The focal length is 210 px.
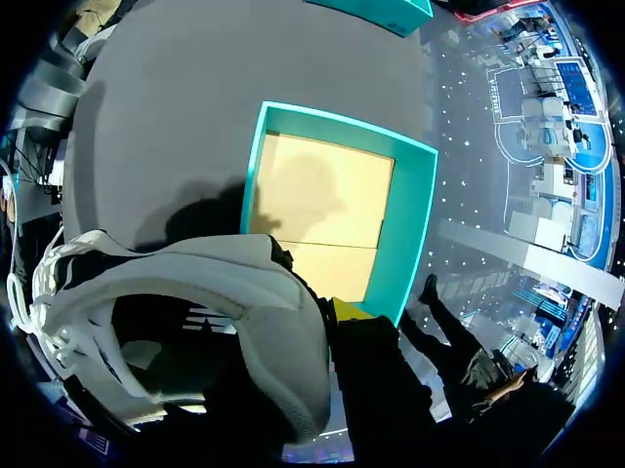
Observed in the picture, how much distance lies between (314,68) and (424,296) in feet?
2.32

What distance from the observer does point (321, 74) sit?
361 mm

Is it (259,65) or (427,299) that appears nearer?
(259,65)

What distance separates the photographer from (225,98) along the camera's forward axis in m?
0.33

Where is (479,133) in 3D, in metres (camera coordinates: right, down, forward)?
(0.576, -0.326, 0.509)

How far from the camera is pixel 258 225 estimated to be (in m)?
0.39

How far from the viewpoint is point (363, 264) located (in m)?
0.47

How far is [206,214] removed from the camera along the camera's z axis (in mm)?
364

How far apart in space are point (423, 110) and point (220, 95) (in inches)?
19.33

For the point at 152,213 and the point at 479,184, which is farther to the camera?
the point at 479,184

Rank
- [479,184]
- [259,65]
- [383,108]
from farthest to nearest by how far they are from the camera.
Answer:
[479,184] > [383,108] > [259,65]

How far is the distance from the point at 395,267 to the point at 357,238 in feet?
0.35

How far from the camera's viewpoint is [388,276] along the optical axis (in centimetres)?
41.2

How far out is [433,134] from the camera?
458mm

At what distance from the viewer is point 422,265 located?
0.54m

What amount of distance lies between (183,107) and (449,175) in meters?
0.69

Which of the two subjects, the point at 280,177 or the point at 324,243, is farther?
the point at 324,243

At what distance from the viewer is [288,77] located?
34.7 cm

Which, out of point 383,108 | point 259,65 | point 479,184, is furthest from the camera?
point 479,184

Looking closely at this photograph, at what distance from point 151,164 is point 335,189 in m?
0.39

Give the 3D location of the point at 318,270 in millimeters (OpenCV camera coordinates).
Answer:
(3, 99, 441)

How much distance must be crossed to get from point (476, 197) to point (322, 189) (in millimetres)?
550

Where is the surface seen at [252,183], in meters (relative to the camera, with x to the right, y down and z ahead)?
(-0.081, -0.052, 0.247)
